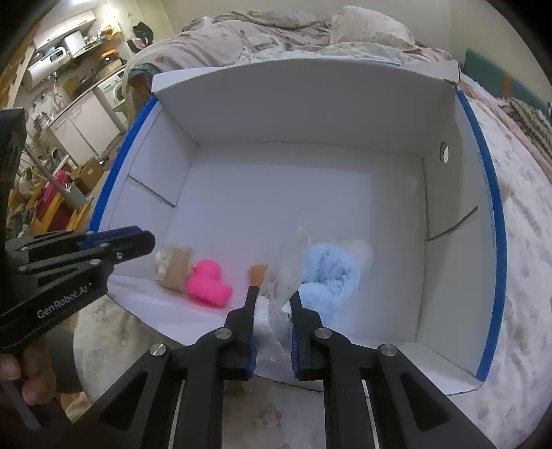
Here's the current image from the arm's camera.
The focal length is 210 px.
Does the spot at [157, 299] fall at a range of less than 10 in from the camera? yes
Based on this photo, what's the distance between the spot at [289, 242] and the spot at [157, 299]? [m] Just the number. 0.14
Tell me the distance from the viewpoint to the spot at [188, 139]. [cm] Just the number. 28
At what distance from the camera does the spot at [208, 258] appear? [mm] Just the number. 241
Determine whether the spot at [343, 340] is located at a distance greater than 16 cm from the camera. no
